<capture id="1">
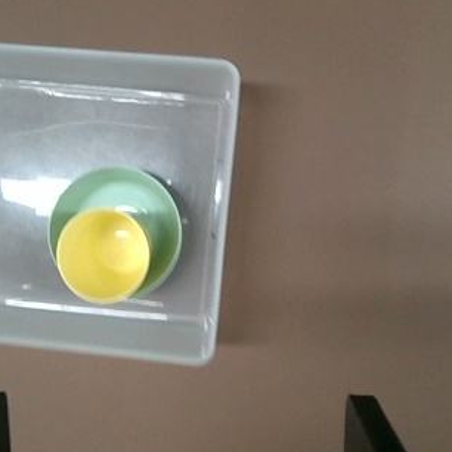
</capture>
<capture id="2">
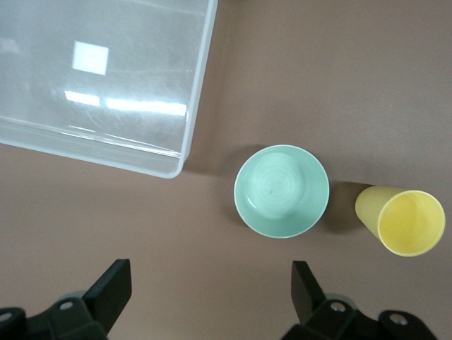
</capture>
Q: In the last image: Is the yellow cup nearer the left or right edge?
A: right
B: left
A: A
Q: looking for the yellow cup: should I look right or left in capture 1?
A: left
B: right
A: A
